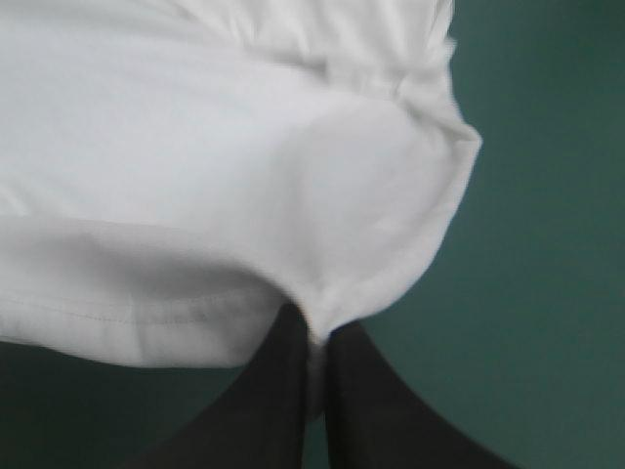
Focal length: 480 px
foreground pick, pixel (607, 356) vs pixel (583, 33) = Pixel (607, 356).
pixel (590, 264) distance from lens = 41.5 centimetres.
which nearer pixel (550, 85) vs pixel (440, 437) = Pixel (440, 437).
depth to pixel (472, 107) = 45.3 centimetres.
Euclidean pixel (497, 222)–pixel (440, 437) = 38.7 centimetres.
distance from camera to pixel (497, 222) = 42.5 centimetres.
